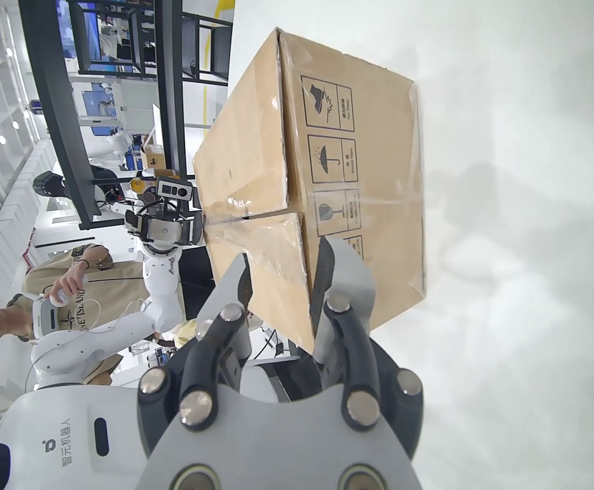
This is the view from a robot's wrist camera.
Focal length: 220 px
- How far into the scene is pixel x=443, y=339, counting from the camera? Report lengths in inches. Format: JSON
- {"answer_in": 9.8}
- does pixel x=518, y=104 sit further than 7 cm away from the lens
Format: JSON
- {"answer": true}
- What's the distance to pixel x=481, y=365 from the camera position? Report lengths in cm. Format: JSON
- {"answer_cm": 21.8}
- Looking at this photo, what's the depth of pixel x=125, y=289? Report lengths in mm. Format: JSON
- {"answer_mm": 911}
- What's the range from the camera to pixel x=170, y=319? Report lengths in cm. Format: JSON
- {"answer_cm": 64.8}
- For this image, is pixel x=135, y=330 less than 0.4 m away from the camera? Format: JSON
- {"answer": false}
